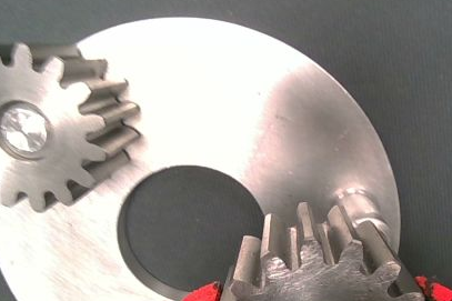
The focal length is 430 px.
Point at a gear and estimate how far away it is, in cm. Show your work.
Position in the image: (43, 132)
Edges: (35, 209), (41, 46)
Size in the image = sqrt((41 - 35)^2 + (209 - 46)^2) = 163 px
Real size ≈ 4.0 cm
Depth = focal length * real size / size in the image = 430 * 4.0 / 163 = 10.6 cm
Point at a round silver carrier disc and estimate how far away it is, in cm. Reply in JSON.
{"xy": [233, 103], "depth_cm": 12.7}
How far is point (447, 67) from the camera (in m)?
0.131
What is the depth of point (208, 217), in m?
0.146
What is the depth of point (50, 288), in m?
0.146
